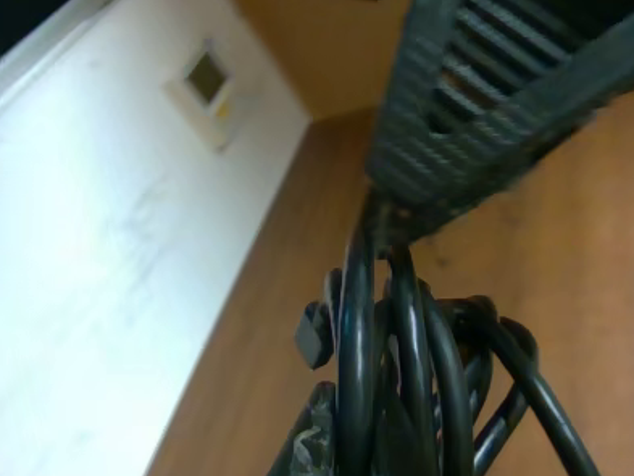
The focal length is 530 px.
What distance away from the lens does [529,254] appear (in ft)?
1.813

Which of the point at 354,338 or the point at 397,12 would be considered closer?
the point at 354,338

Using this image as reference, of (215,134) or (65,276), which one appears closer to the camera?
(65,276)

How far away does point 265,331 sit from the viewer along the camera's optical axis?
2.263 ft

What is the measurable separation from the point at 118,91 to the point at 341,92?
0.407 m

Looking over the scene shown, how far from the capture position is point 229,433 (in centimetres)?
60.9

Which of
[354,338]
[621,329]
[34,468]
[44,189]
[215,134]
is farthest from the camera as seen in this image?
[215,134]

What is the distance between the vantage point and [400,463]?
0.065 metres

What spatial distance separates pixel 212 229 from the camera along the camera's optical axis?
0.769 m

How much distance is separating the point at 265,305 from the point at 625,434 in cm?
45.6

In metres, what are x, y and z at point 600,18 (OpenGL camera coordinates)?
(0.058, 0.045, -0.101)

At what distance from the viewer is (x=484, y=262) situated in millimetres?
578

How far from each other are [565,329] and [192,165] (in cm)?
52.9

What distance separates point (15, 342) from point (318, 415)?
0.548 metres

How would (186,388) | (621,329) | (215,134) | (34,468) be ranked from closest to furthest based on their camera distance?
(621,329) < (34,468) < (186,388) < (215,134)

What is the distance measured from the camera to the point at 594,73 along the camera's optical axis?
3.78 inches

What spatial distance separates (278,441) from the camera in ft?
1.861

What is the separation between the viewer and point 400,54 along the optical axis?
0.103 metres

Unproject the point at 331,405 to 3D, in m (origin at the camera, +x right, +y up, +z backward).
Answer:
(0.002, -0.026, -0.083)

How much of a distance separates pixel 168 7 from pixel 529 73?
0.759 m

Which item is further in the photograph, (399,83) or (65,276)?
(65,276)

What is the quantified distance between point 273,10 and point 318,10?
0.260ft

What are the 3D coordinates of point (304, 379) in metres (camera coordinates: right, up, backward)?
(-0.013, -0.161, -0.603)
